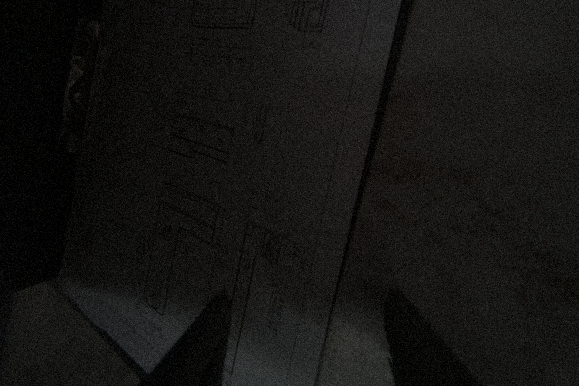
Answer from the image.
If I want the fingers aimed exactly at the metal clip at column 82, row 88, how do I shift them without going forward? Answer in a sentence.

I'd say 16.1 cm to the left and 4.8 cm up.

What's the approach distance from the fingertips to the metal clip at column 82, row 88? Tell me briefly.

Approximately 12.3 cm.

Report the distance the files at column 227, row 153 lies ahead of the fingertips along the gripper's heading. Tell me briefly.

5.7 cm along the approach axis.

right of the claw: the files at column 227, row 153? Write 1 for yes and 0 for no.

0

